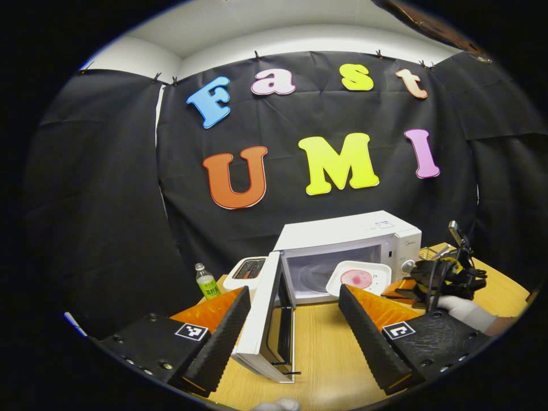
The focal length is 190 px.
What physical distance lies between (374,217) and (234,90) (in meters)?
0.97

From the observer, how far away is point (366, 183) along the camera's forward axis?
76.8 cm

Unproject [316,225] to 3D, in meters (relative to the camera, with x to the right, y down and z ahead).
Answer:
(0.149, 0.079, 0.625)

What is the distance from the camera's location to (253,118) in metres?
0.80

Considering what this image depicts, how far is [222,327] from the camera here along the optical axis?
0.08 m

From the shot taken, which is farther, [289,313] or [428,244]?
[428,244]

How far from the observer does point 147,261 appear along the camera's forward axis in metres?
0.66

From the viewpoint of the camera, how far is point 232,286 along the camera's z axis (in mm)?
448

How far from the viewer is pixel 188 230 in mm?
842

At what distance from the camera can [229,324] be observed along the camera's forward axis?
0.09 meters

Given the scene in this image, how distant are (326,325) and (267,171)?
71.9cm

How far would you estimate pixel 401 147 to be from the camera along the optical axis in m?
0.70

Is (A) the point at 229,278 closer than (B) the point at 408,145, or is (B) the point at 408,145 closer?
(A) the point at 229,278

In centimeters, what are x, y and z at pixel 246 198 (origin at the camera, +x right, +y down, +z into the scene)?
(-12.4, -3.7, 82.3)

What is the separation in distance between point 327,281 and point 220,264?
0.55 metres

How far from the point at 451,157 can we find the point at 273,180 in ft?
3.38

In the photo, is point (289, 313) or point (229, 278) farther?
point (229, 278)

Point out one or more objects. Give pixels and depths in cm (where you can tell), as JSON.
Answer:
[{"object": "green label", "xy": [207, 282], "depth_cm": 50.4}, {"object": "swung-open white microwave door", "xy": [269, 319], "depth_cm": 22.2}, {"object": "white toaster", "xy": [245, 272], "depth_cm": 52.0}, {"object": "white microwave oven", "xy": [349, 251]}, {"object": "pale wooden table", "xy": [323, 354]}]
